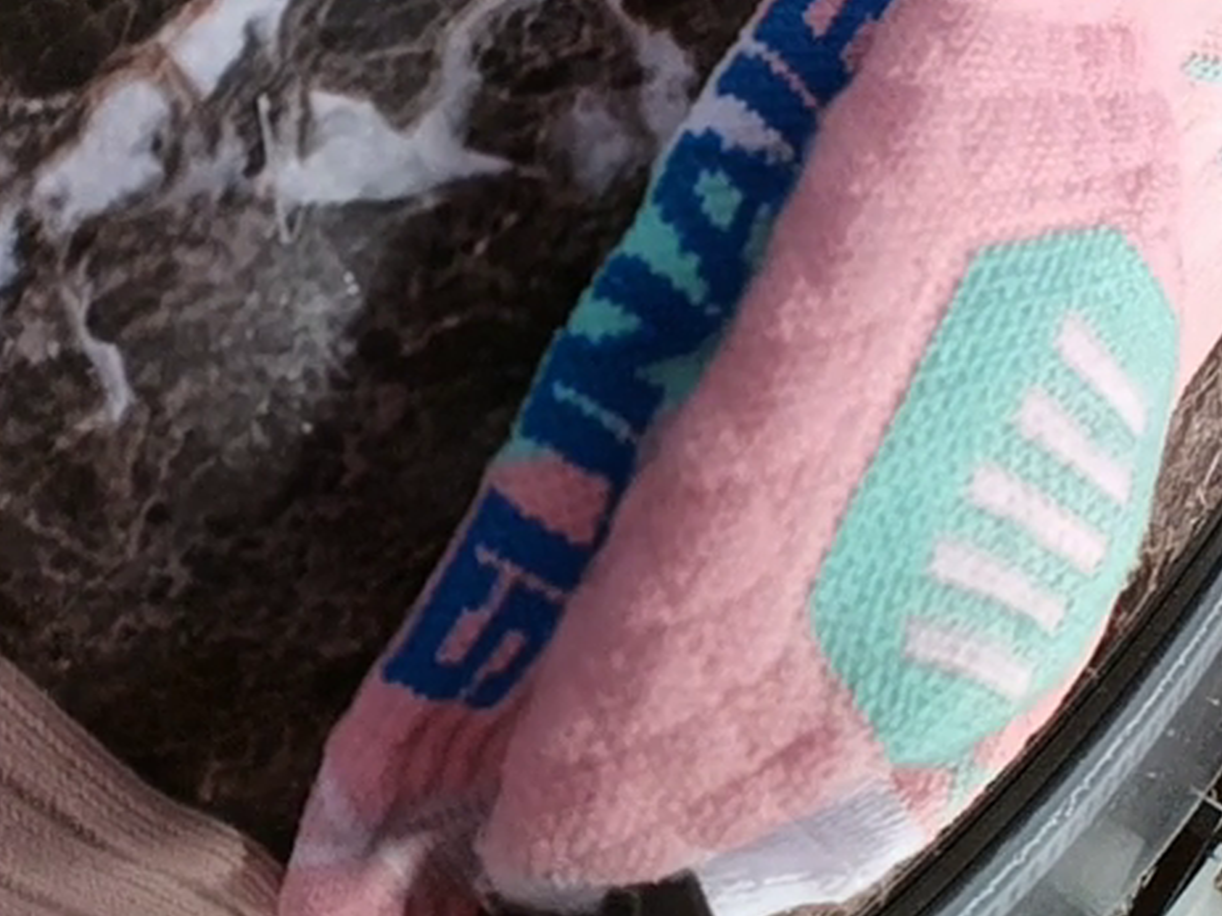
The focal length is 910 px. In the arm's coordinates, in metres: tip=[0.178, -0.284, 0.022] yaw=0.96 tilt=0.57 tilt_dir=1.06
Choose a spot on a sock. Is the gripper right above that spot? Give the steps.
Sock: at (861, 571)
Spot straight below the gripper: (544, 768)
Offset right in the picture ≈ 0.011 m
Offset up in the picture ≈ 0.043 m
Picture right, in the arm's axes = (cos(yaw), sin(yaw)) = (cos(0.96), sin(0.96)) = (0.574, 0.819)
Picture up, in the arm's axes = (-sin(yaw), cos(yaw)) = (-0.819, 0.574)
Move = offset right · picture right + offset up · picture up = 0.011 · (0.574, 0.819) + 0.043 · (-0.819, 0.574) = (-0.029, 0.034) m
New position = tip + move = (0.178, -0.284) + (-0.029, 0.034) = (0.149, -0.250) m
Length of the move = √((-0.029)² + 0.034²) = 0.045 m
Lined up (within 0.02 m)? 0.045 ≥ 0.02, so no
